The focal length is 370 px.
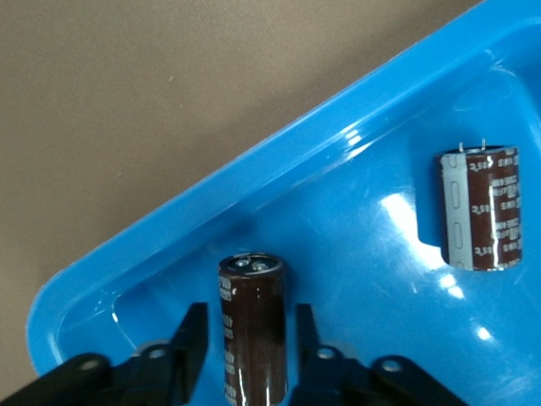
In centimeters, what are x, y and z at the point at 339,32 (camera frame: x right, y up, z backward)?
(2.9, 7.3, -15.5)

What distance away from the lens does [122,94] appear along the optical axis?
16.5cm

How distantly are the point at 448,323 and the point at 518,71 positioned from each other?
0.12 metres

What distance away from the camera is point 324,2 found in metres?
0.15

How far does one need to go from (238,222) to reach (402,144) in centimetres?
8.0

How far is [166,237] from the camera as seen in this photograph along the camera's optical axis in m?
0.14

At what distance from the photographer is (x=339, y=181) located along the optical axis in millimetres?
164

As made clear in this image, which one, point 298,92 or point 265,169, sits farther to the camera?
point 298,92

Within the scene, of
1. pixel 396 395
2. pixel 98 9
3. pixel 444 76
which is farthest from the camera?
pixel 98 9

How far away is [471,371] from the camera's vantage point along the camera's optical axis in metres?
0.18

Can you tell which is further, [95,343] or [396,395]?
[95,343]

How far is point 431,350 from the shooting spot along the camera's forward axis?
17.7 centimetres

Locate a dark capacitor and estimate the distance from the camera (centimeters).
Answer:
(251, 332), 15.0 centimeters

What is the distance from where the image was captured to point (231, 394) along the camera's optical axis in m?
0.16

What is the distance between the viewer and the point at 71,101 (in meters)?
0.17

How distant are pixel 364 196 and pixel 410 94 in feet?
0.17

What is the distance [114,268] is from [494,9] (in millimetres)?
167

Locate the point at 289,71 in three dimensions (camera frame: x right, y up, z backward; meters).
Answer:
(0.008, 0.057, -0.159)
